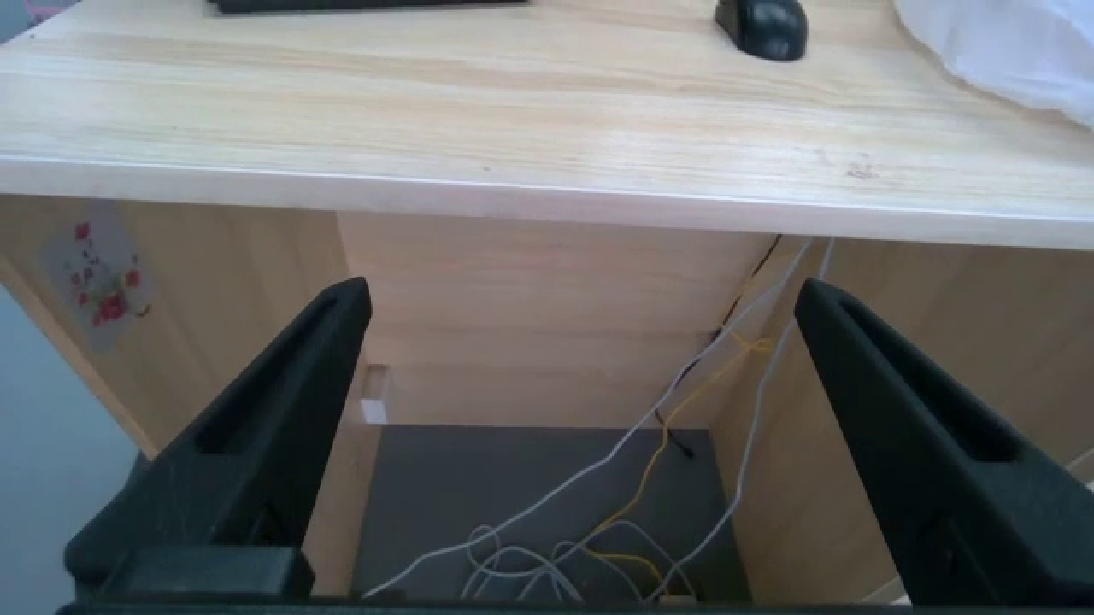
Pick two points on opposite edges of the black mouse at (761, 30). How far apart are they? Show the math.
Actual span ≈ 5.3 cm
Endpoints: (727, 30), (807, 30)
Apparent span = 807 - 727 = 80 px
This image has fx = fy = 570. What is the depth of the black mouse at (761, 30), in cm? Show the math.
Depth = focal length * actual span / apparent span = 570 * 5.3 / 80 = 37.8 cm
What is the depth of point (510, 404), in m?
1.17
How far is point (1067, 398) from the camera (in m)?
0.50
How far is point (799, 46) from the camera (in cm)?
38.2
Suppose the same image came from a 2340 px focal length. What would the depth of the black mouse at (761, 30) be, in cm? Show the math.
Depth = focal length * actual span / apparent span = 2340 * 5.3 / 80 = 155.0 cm
